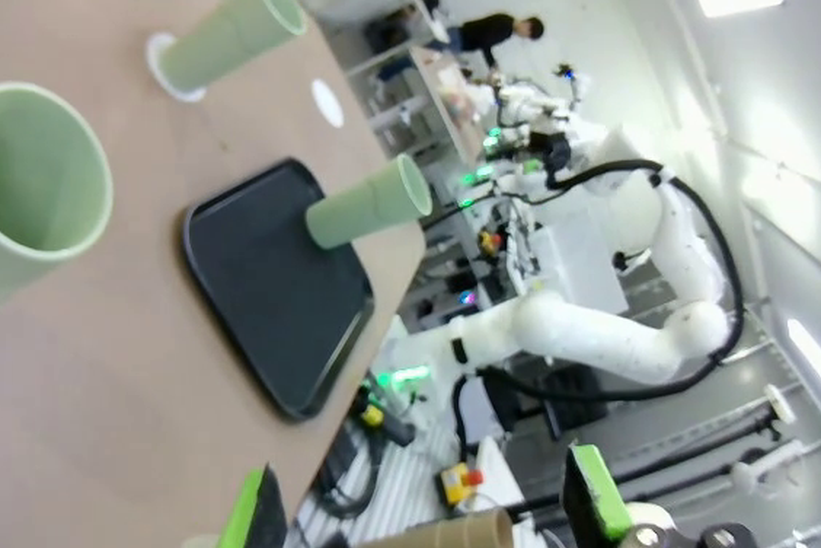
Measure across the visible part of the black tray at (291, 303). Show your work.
Physical size ≈ 25.9 cm
Edges: (232, 188), (335, 379)
Size in pixels = sqrt((335 - 232)^2 + (379 - 188)^2) = 217 px
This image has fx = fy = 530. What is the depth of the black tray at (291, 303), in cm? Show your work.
Depth = focal length * physical size / size in pixels = 530 * 25.9 / 217 = 63.3 cm
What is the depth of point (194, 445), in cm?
42.0
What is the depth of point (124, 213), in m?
0.436
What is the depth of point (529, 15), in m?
4.218
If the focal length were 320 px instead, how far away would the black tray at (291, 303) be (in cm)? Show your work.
Depth = focal length * physical size / size in pixels = 320 * 25.9 / 217 = 38.2 cm
